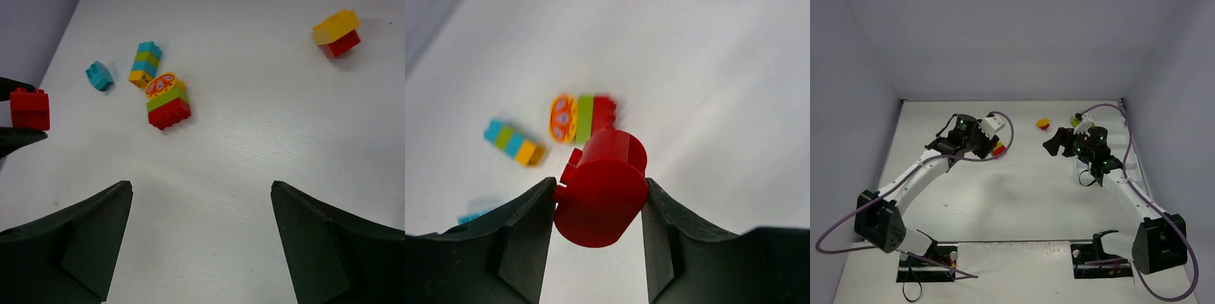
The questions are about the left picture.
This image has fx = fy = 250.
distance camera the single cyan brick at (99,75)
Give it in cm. 49.2
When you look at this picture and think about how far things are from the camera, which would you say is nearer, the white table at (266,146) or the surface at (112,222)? surface at (112,222)
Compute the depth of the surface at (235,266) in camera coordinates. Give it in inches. 12.0
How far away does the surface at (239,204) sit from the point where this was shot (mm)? 325
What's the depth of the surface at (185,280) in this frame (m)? 0.330
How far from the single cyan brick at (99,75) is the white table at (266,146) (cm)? 35.9
